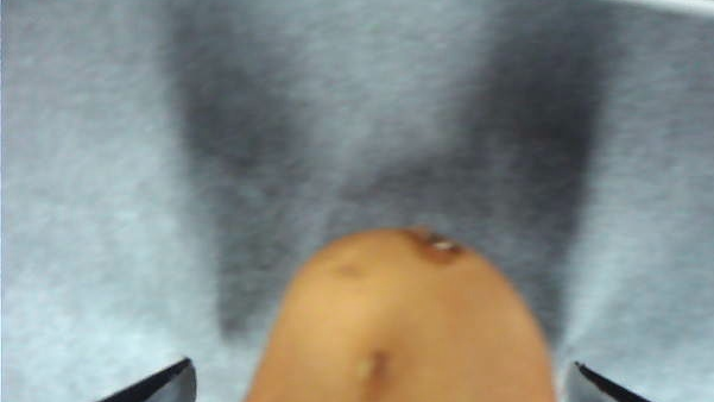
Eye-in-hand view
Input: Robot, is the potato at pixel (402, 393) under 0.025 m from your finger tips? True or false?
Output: false
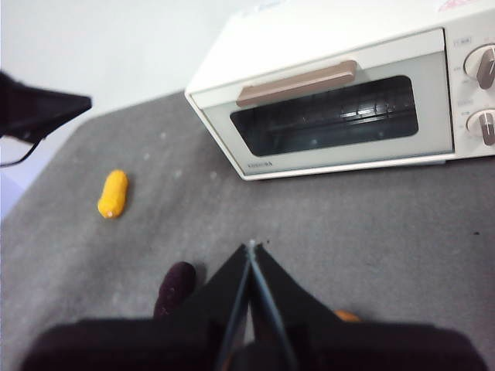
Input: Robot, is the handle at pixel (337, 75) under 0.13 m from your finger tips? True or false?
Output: false
